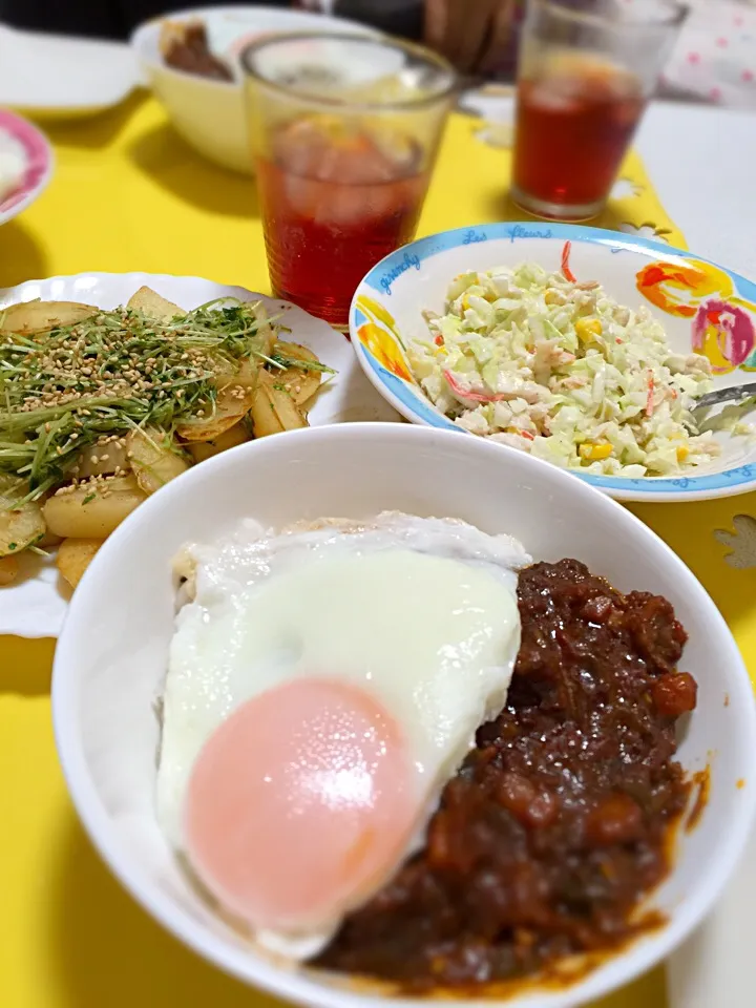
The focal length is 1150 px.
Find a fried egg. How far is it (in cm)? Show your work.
Location: (327, 708)
Opposite edges: (226, 909), (424, 519)
Apparent size = sqrt((424 - 226)^2 + (909 - 519)^2) = 437 px
Real size ≈ 10.0 cm
Distance = focal length * real size / apparent size = 1150 * 10.0 / 437 = 26.3 cm
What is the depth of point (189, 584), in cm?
28.7
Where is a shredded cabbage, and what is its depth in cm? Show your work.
Location: (564, 374)
Opposite edges: (425, 317), (717, 443)
Apparent size = sqrt((717 - 425)^2 + (443 - 317)^2) = 318 px
Real size ≈ 10.6 cm
Distance = focal length * real size / apparent size = 1150 * 10.6 / 318 = 38.3 cm
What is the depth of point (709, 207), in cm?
54.3
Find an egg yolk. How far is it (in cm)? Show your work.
Location: (299, 803)
Opposite edges: (240, 917), (362, 690)
Apparent size = sqrt((362 - 240)^2 + (917 - 690)^2) = 258 px
Real size ≈ 5.6 cm
Distance = focal length * real size / apparent size = 1150 * 5.6 / 258 = 25.0 cm
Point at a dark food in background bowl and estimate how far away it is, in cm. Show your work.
Location: (545, 802)
Opposite edges: (441, 985), (662, 597)
Apparent size = sqrt((662 - 441)^2 + (985 - 597)^2) = 447 px
Real size ≈ 9.8 cm
Distance = focal length * real size / apparent size = 1150 * 9.8 / 447 = 25.2 cm
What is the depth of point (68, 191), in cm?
50.3
